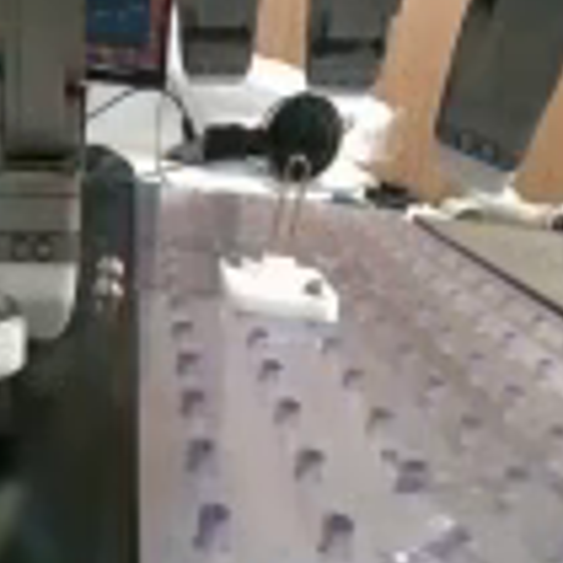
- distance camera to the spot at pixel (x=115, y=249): 27.7 cm.
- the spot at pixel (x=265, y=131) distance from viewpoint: 113.0 cm.
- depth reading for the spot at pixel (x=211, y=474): 15.4 cm.
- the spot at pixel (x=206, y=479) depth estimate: 15.1 cm.
